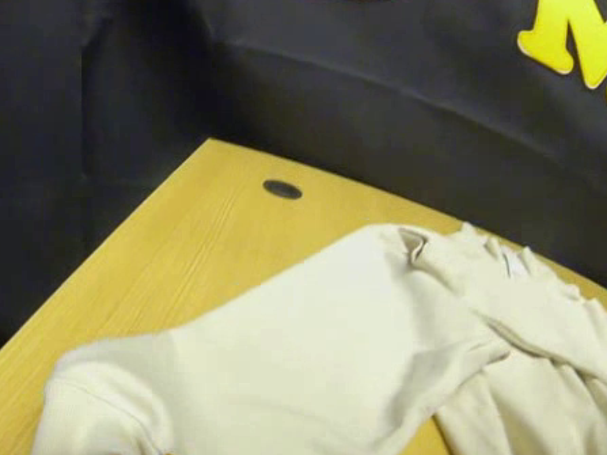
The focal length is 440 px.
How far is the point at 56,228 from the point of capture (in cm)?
66.8

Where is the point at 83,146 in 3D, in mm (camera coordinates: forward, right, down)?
(654, -356, -167)

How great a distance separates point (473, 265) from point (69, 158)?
2.062ft

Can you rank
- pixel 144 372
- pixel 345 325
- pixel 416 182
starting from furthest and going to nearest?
pixel 416 182, pixel 345 325, pixel 144 372

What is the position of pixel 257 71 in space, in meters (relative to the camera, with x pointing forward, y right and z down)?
(0.633, -0.053, -0.272)

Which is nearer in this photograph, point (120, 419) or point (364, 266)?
point (120, 419)

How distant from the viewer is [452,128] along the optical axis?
65.3 cm

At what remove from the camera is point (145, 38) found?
23.73 inches

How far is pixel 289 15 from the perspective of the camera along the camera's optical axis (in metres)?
0.587

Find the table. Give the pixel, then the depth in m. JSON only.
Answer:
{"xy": [166, 247], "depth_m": 0.355}

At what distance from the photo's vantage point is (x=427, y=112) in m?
0.646

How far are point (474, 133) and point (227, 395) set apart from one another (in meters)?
0.605

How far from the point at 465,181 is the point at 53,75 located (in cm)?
67.4

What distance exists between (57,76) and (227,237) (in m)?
0.438

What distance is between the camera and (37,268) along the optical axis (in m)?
0.664

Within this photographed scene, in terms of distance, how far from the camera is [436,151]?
2.208 feet

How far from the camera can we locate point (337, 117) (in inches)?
26.11

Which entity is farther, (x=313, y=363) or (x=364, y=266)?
(x=364, y=266)
